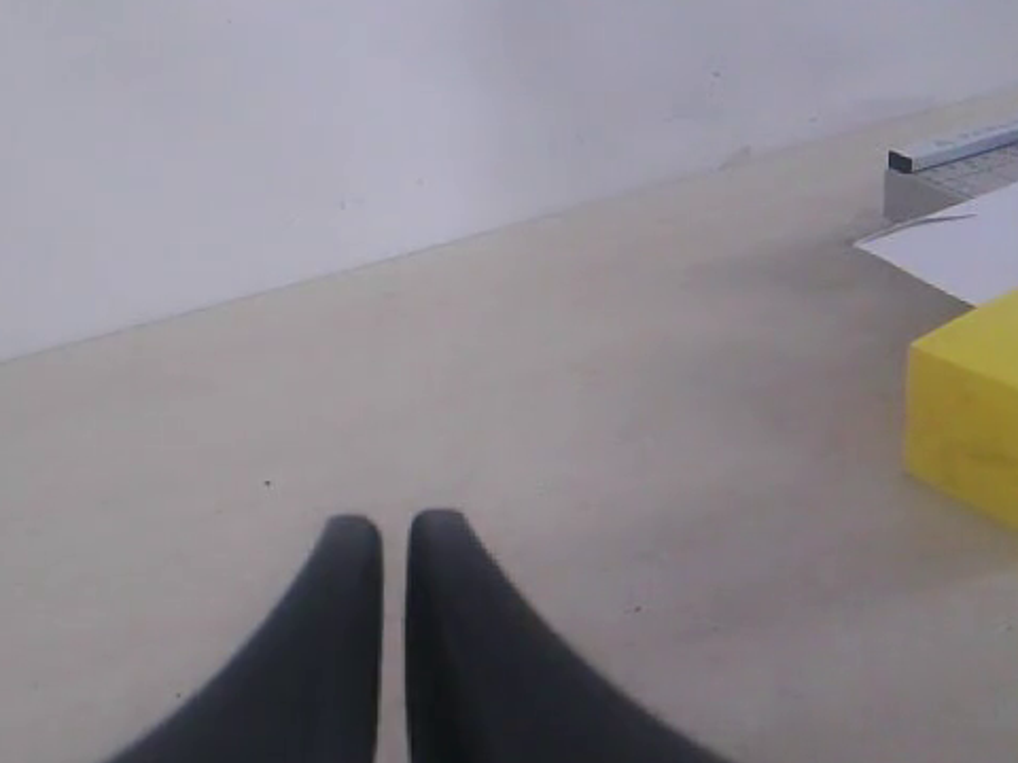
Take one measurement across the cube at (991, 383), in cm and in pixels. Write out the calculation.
Real span: about 8.2 cm
Opposite edges: (991, 299), (991, 518)
Span in the image = 518 - 299 = 219 px
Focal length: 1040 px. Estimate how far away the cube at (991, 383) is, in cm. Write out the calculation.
Depth = focal length * real span / span in the image = 1040 * 8.2 / 219 = 38.9 cm
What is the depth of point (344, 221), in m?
0.685
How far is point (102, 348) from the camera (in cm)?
64.9
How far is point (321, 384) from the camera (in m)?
0.560
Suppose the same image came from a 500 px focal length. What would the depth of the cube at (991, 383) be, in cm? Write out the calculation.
Depth = focal length * real span / span in the image = 500 * 8.2 / 219 = 18.7 cm
